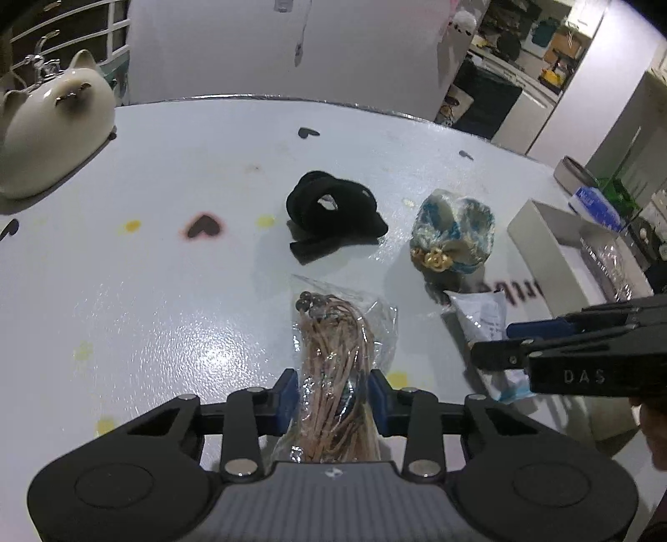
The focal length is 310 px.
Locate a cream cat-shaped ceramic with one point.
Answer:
(49, 121)

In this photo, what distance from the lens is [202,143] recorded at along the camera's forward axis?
0.285 m

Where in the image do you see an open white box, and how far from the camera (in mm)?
[555, 246], 258 mm

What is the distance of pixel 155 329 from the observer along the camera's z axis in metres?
0.170

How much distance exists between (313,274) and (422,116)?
1.167 meters

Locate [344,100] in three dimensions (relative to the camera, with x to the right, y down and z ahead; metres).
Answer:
(0.045, -0.731, 0.942)

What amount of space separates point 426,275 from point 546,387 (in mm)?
150

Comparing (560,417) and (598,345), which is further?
(560,417)

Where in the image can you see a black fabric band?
[329,213]

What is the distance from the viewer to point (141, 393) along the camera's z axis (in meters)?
0.148

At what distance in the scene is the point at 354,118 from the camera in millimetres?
394

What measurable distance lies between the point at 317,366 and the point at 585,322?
18.8cm

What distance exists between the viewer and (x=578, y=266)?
34.3cm

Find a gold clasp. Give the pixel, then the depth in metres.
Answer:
(437, 260), 0.224 metres

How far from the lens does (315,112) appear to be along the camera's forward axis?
0.377 metres

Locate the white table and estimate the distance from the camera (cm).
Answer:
[166,291], 18.7 cm

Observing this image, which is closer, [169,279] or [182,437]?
[182,437]

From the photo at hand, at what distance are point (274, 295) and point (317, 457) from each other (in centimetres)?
11.1

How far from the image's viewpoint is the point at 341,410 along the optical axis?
14.4 cm

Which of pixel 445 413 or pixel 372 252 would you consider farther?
pixel 372 252

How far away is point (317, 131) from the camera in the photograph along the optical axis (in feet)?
1.136

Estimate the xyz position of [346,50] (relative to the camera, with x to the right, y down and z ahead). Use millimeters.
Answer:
(46, -840, 771)
